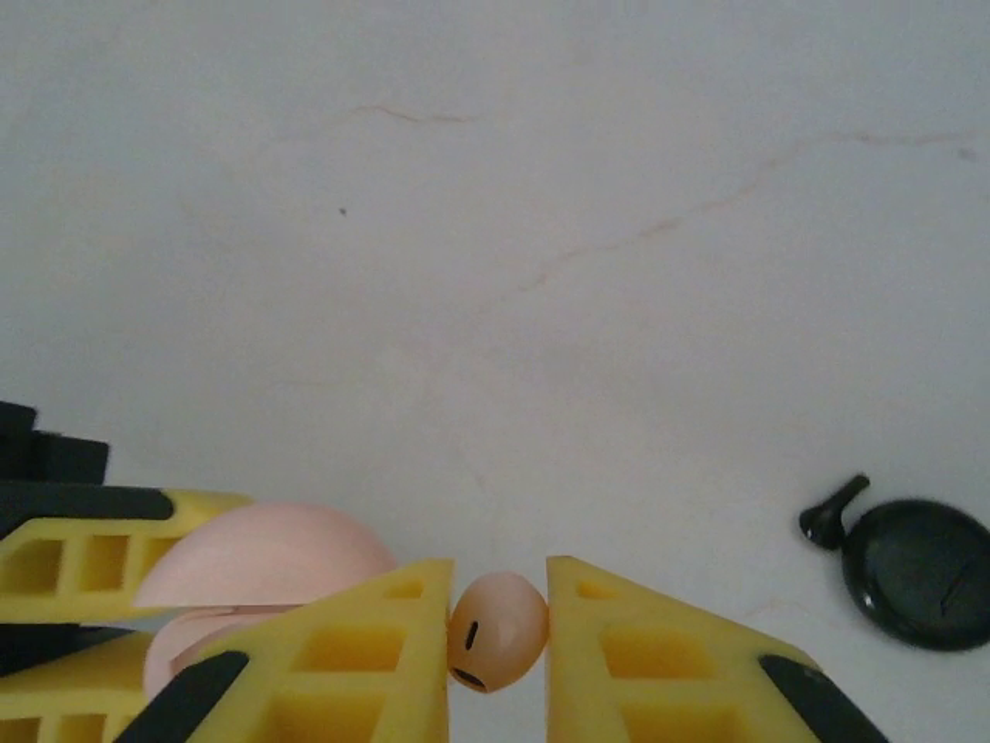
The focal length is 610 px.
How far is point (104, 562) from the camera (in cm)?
12.1
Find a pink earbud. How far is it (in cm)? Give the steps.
Position in the image: (497, 632)
Endpoints: (467, 687), (526, 579)
Apparent size = √((526 − 467)² + (687 − 579)²) = 123 px
Physical size ≈ 1.7 cm
Distance from the camera = focal length × physical size / apparent size = 610 × 1.7 / 123 = 8.4 cm
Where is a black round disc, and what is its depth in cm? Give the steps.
Position in the image: (921, 573)
Endpoints: (916, 500), (916, 646)
Apparent size = 646 − 500 = 146 px
Physical size ≈ 4.7 cm
Distance from the camera = focal length × physical size / apparent size = 610 × 4.7 / 146 = 19.6 cm
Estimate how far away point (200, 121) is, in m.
0.370
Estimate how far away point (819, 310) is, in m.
0.252
